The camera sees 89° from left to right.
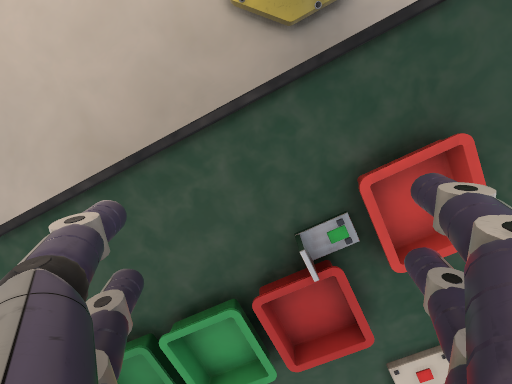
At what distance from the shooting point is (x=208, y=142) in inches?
13.79

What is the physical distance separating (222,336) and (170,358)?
8.5 cm

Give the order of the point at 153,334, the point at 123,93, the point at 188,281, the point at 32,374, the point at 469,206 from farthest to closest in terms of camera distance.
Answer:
the point at 123,93
the point at 153,334
the point at 188,281
the point at 469,206
the point at 32,374

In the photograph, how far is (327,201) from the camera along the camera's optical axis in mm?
369

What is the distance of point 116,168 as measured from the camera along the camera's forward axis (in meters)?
0.353

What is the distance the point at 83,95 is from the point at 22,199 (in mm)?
591

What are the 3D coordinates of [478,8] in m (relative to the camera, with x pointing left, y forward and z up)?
(-0.259, 0.301, 0.213)

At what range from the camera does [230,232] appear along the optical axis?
1.266 feet

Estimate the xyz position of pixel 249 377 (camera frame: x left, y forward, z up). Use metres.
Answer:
(0.011, 0.422, -0.302)

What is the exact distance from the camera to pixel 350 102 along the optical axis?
33.2cm

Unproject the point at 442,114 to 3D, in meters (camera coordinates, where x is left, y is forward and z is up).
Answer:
(-0.240, 0.334, 0.100)

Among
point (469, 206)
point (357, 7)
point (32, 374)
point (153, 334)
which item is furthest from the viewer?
point (357, 7)

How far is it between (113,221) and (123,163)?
0.203 m

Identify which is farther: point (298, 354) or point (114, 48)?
point (114, 48)

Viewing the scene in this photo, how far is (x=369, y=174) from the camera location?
317mm

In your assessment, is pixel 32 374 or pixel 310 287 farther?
pixel 310 287

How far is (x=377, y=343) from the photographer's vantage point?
43.5cm

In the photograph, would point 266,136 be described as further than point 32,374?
Yes

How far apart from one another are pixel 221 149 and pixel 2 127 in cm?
132.5

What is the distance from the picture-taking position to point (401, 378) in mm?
438

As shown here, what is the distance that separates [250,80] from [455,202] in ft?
3.390

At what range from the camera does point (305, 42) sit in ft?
3.311

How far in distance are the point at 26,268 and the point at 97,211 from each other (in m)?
0.073
